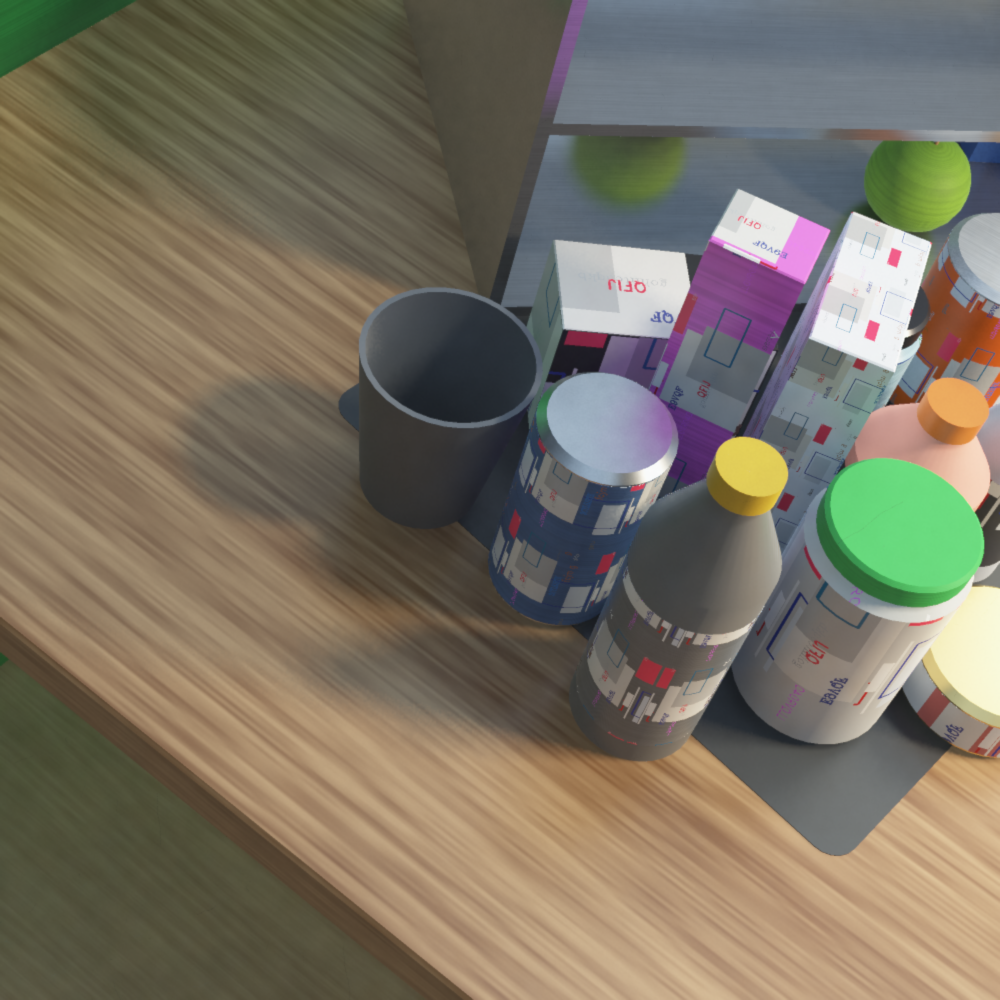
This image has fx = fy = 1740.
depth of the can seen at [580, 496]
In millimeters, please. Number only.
774
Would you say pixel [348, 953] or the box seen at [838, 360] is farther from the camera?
pixel [348, 953]
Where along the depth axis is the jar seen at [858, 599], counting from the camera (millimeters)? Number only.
755
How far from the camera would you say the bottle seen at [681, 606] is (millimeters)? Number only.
723
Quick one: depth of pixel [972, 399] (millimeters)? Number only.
810
